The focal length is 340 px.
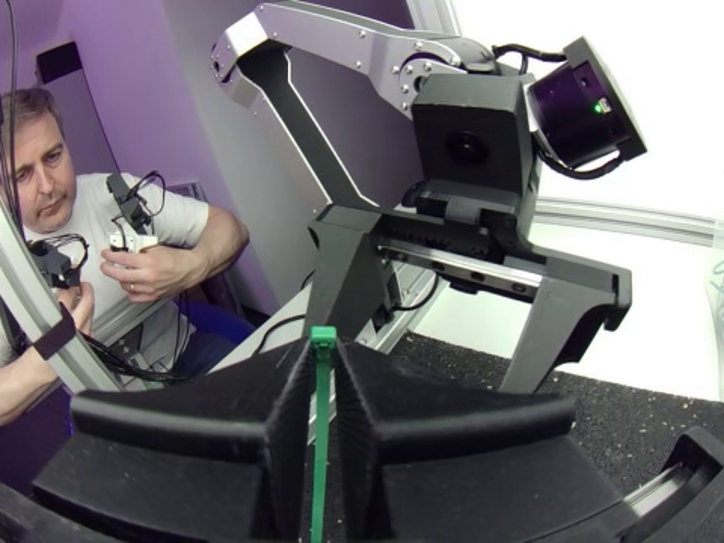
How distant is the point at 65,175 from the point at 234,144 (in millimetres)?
772

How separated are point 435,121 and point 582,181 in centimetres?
57.0

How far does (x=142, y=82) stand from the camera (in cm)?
102.6

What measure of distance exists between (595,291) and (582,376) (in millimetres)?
260

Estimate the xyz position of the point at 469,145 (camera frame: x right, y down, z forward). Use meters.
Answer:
(0.044, -0.049, 0.125)

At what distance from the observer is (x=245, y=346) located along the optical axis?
0.502 meters

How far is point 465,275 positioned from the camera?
0.154 metres

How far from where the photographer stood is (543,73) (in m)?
0.459

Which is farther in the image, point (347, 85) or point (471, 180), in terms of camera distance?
point (347, 85)

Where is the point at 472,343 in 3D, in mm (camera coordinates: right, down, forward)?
(138, 89, 404)

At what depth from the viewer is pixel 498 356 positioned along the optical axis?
14.21 inches

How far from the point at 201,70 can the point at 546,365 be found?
1239mm

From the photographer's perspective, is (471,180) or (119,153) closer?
(471,180)

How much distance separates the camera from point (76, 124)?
148.0cm

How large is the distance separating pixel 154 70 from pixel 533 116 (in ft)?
4.383

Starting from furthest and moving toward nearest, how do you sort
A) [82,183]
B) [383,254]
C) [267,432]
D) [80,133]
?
[80,133] > [82,183] > [383,254] > [267,432]

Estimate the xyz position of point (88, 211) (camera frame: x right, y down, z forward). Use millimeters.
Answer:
(-521, -109, 497)

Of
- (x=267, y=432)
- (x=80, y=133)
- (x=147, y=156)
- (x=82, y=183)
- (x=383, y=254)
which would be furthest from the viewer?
(x=80, y=133)

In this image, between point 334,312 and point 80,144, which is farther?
point 80,144

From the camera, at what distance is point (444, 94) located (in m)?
0.118

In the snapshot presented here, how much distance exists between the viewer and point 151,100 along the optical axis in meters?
1.060

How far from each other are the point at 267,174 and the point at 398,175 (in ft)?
2.774

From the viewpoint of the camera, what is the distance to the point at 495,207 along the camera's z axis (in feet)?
0.437
